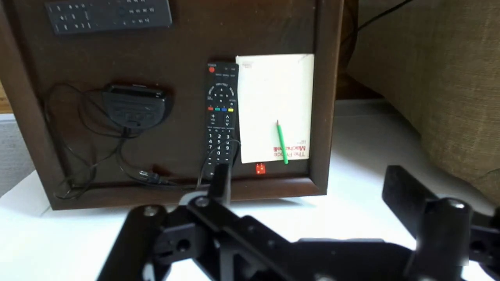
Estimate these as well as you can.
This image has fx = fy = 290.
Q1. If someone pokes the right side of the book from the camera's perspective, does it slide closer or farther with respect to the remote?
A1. closer

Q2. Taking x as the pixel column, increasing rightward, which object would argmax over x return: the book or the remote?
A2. the book

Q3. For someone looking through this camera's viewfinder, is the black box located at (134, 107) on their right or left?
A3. left

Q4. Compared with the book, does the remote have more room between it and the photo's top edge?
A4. no

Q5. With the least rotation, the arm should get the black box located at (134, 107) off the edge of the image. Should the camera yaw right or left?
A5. right

